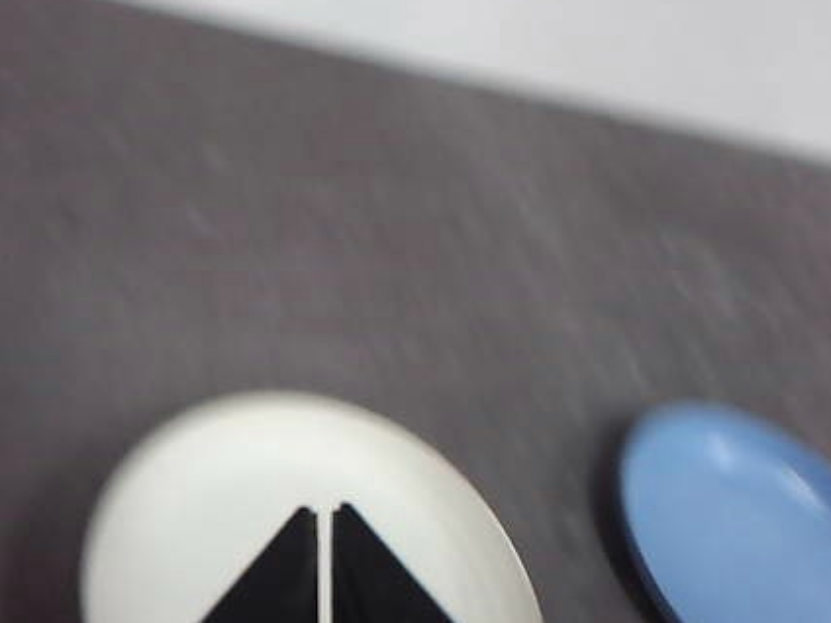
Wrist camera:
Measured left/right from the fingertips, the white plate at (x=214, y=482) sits 2 in to the left.
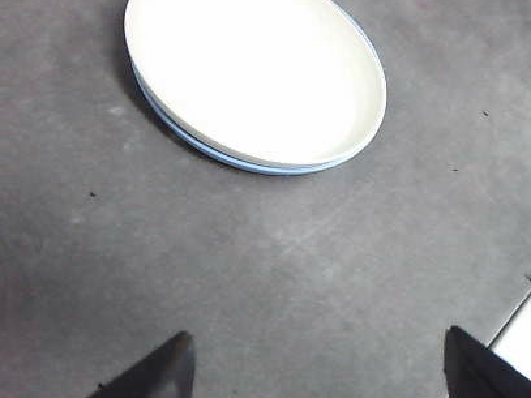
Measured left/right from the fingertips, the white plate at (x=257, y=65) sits 2 in to the left.
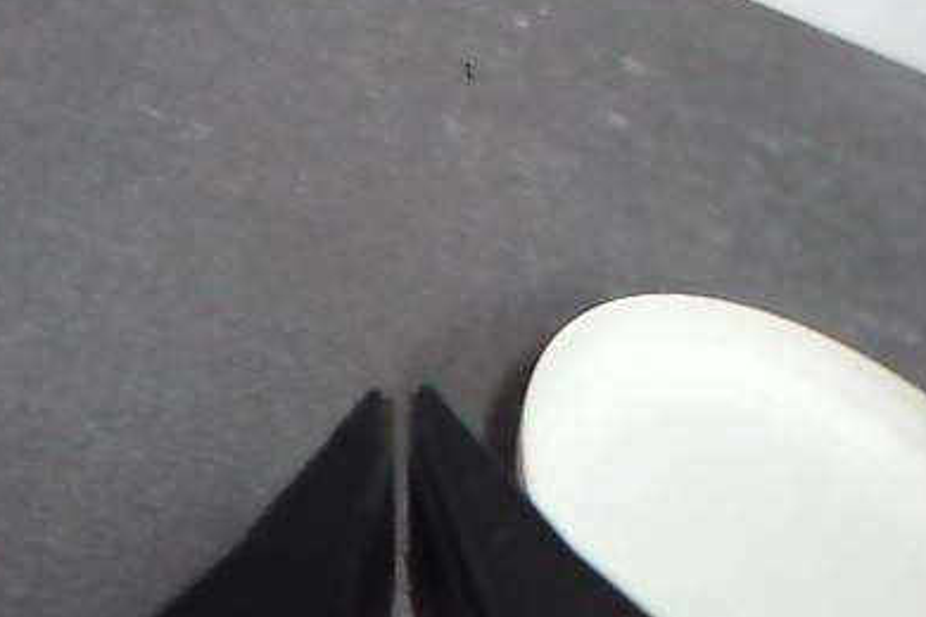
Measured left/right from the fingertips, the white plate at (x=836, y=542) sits 5 in to the right.
